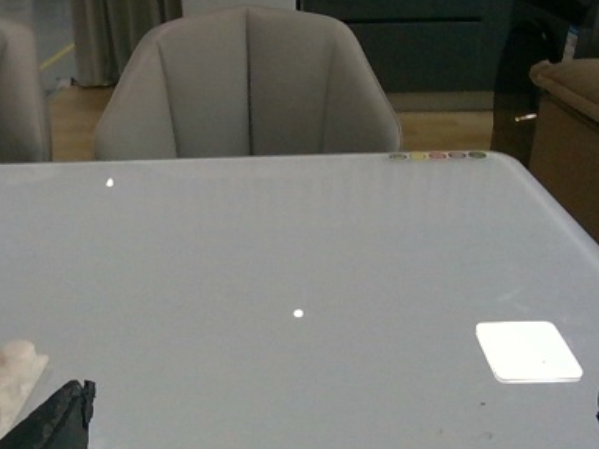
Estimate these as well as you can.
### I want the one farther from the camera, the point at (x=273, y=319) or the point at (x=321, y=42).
That's the point at (x=321, y=42).

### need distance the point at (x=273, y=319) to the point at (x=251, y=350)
Close to 47 mm.

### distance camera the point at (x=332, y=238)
The point at (x=332, y=238) sits about 685 mm away.

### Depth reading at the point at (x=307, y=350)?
I'd estimate 515 mm.

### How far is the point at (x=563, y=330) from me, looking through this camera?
543 mm, roughly.

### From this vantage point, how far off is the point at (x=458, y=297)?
It's about 585 mm away.

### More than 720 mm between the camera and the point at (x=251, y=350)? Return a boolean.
False

